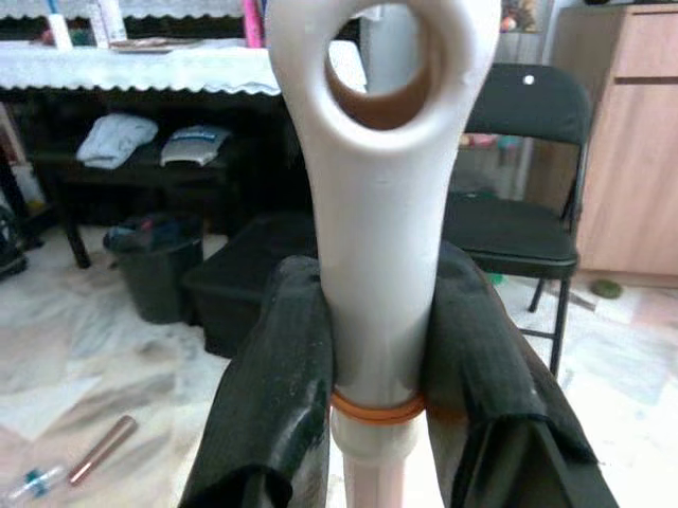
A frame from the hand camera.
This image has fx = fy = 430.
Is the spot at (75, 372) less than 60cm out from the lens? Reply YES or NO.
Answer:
NO.
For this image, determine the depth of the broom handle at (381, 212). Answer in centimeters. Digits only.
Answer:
6.3
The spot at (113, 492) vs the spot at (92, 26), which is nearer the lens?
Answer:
spot at (113, 492)
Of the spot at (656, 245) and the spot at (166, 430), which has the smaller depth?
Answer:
spot at (166, 430)
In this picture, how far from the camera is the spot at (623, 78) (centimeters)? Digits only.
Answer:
111.4
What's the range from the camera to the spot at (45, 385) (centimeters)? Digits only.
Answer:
109.2
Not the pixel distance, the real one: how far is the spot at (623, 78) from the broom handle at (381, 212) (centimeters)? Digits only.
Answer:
134.7
